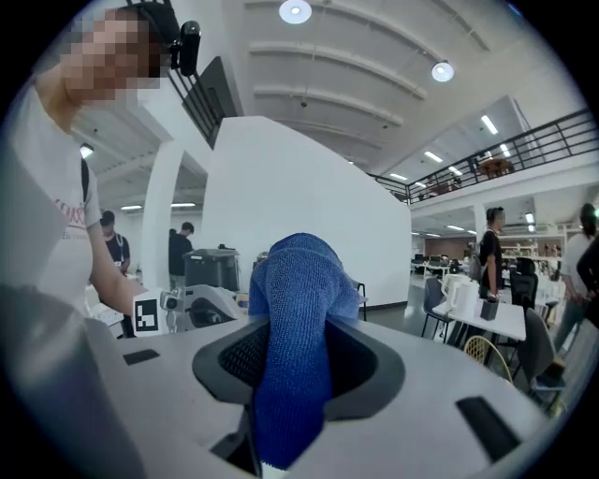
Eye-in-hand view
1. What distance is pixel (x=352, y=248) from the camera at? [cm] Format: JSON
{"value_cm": 230.4}
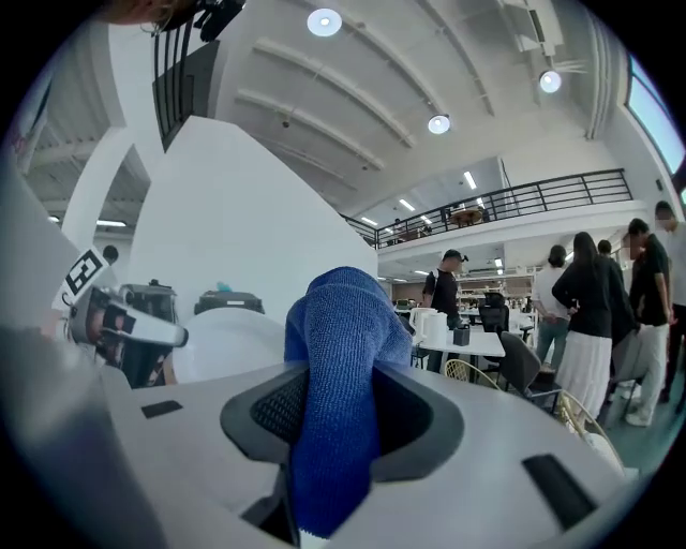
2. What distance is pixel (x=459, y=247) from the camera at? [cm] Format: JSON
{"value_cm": 355.9}
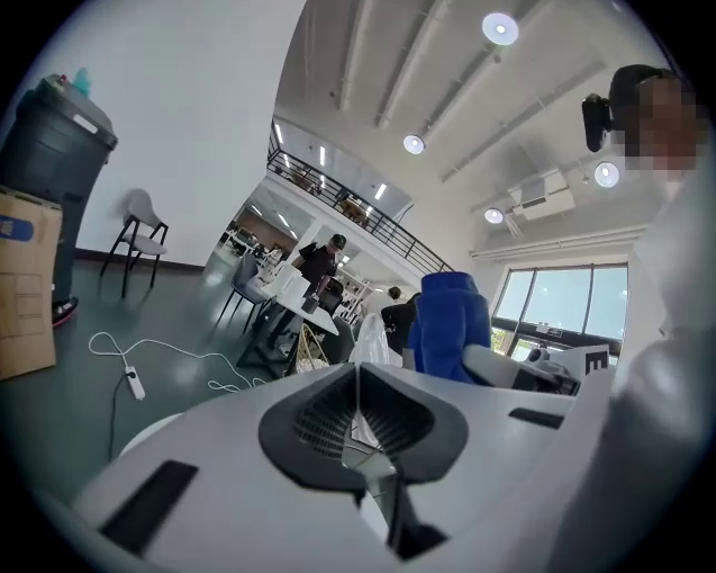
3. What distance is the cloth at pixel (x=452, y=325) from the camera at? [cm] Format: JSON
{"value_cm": 13.3}
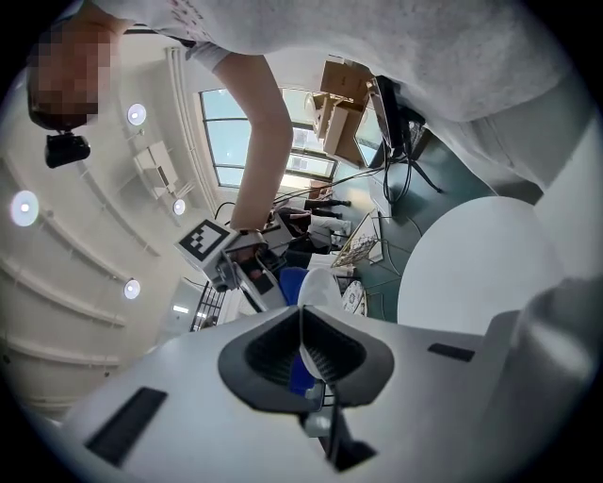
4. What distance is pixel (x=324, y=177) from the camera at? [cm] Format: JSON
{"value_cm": 457.6}
